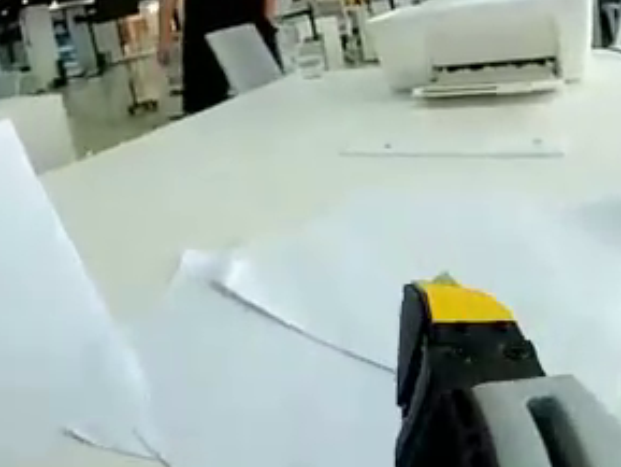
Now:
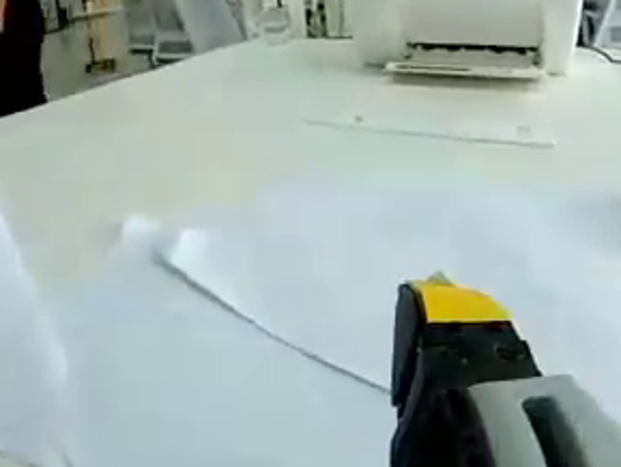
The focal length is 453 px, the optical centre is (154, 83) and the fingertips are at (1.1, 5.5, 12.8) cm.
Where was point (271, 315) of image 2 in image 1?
[319, 326]
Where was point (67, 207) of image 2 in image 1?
[133, 245]
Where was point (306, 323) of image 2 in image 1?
[343, 329]
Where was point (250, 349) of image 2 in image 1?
[304, 356]
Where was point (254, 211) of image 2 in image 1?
[298, 238]
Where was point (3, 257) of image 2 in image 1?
[79, 289]
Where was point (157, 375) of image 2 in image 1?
[221, 376]
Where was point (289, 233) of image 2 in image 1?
[328, 255]
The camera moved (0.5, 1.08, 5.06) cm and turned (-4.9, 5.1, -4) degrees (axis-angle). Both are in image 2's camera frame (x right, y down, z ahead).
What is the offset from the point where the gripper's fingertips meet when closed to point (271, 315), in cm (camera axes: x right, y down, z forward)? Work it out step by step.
In image 1: (319, 326)
Lens distortion: too large to triangulate
Estimated depth ≈ 21.1 cm
Right of the camera ≈ 6.2 cm
Down from the camera ≈ 12.2 cm
From the fingertips = (right, down, depth) - fingertips = (6.2, 12.2, 21.1) - (1.1, 5.5, 12.8) = (5.1, 6.7, 8.3) cm
Between the fingers? no
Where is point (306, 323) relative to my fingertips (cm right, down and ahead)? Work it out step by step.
In image 1: (343, 329)
Lens distortion: too large to triangulate
Estimated depth ≈ 19.9 cm
Right of the camera ≈ 7.8 cm
Down from the camera ≈ 12.3 cm
From the fingertips = (right, down, depth) - fingertips = (7.8, 12.3, 19.9) - (1.1, 5.5, 12.8) = (6.7, 6.8, 7.1) cm
Between the fingers? no
